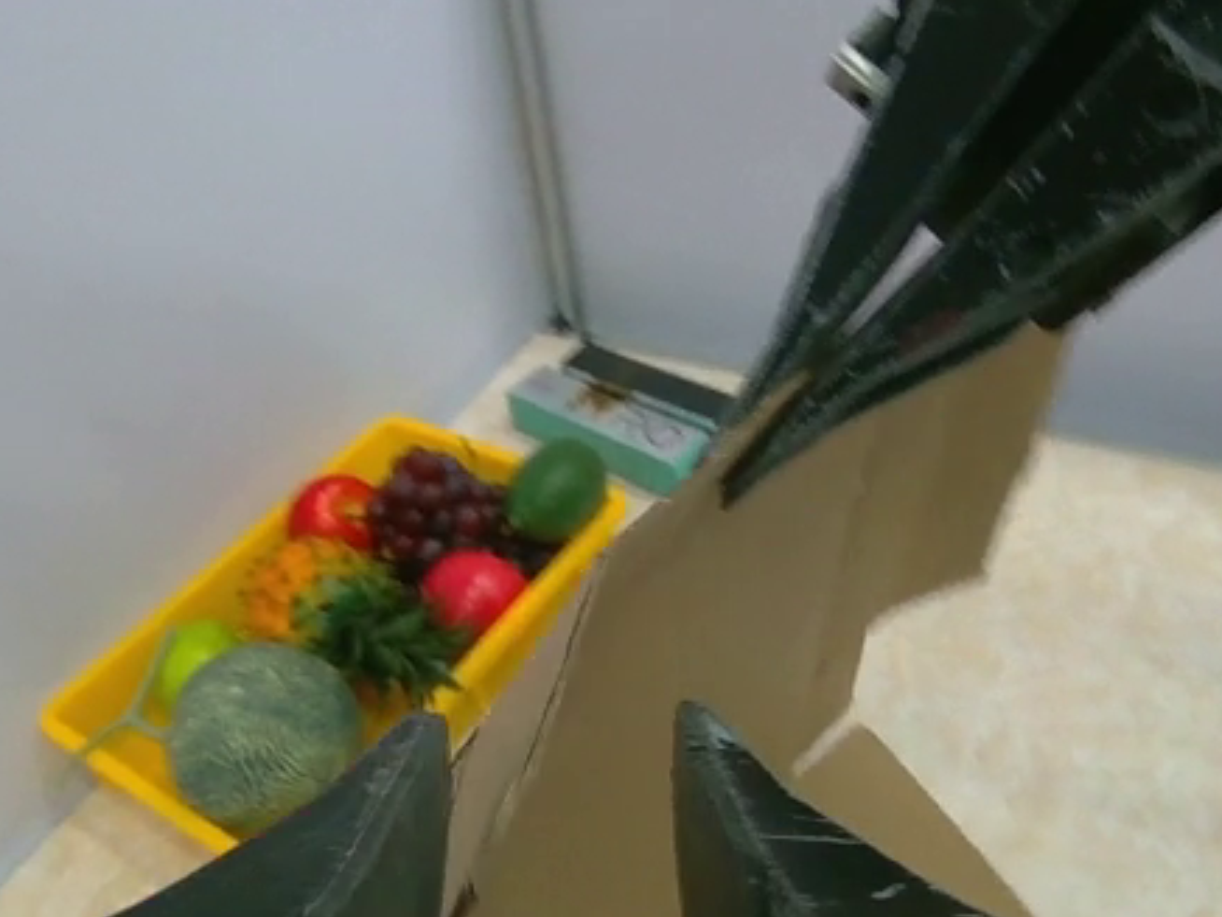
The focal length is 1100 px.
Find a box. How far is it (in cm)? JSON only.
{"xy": [133, 761], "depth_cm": 71.1}
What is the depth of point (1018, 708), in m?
0.692
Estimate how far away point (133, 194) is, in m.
0.688
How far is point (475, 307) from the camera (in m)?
1.019
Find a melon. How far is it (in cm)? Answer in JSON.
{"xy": [264, 733], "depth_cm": 63.2}
